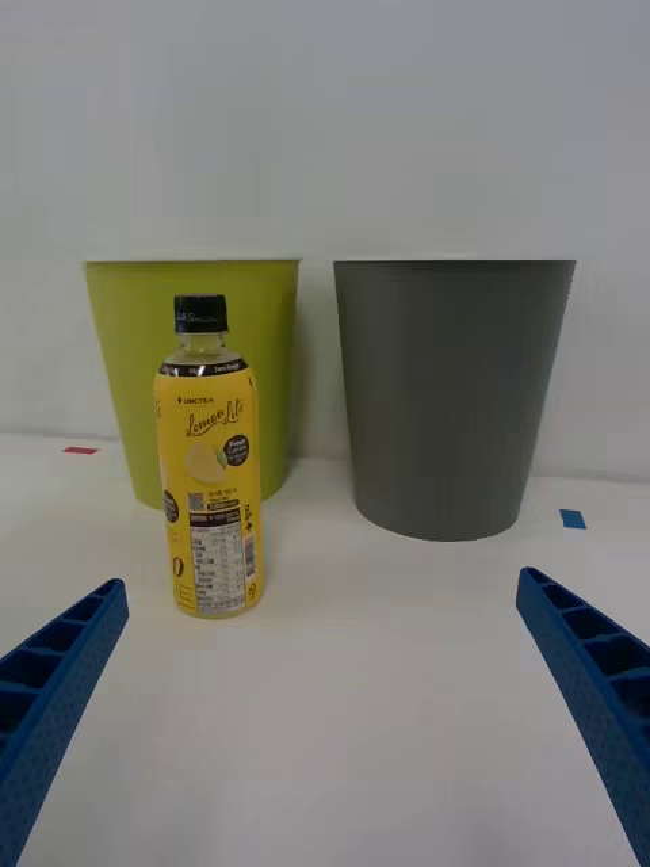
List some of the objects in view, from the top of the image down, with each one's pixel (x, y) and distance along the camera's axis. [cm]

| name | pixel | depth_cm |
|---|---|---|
| green bin | [132, 302] | 42.1 |
| gray bin | [447, 366] | 39.3 |
| yellow bottle | [206, 393] | 30.3 |
| blue tape piece | [570, 519] | 49.1 |

